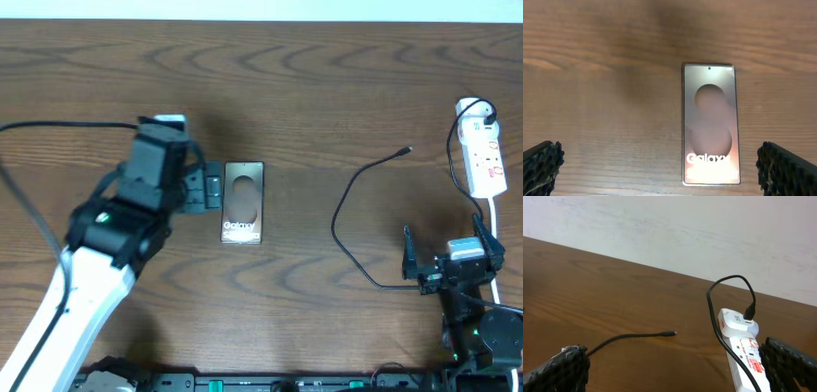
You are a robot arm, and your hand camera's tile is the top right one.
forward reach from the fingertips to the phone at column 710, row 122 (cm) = 16
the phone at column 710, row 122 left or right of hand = right
